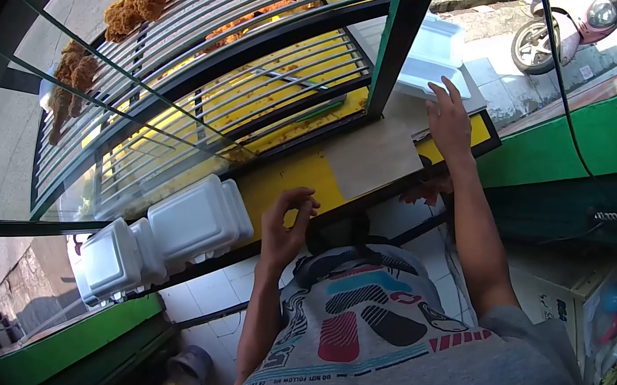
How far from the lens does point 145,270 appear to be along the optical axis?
44.9 cm

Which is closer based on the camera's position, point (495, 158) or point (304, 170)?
point (304, 170)

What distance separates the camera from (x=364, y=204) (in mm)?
559

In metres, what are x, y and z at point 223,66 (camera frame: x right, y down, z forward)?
(-0.088, -0.121, 0.236)

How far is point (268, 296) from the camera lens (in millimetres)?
393

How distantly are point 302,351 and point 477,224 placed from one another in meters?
0.305

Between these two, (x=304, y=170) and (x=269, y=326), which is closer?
(x=269, y=326)

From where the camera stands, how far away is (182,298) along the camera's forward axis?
1.386 metres

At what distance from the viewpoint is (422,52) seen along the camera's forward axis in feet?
1.708

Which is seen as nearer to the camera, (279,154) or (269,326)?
(269,326)

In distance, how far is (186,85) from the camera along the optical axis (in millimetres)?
238

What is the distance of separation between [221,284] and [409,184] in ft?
3.932

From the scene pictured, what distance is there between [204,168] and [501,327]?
59.3 cm

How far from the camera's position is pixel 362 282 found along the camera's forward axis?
0.356 m

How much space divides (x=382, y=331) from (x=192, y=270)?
452 millimetres

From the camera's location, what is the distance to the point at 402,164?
52.1 centimetres

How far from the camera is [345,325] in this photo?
268 millimetres

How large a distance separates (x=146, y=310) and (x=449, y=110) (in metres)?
1.613

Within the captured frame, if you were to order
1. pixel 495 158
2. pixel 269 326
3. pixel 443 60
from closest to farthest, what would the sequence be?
pixel 269 326 → pixel 443 60 → pixel 495 158

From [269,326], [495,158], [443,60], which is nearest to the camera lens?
[269,326]

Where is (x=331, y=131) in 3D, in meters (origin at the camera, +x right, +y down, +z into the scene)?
(0.045, -0.124, 0.535)

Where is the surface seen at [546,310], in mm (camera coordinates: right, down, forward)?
(743, 420, 556)

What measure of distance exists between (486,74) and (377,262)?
1.629 metres
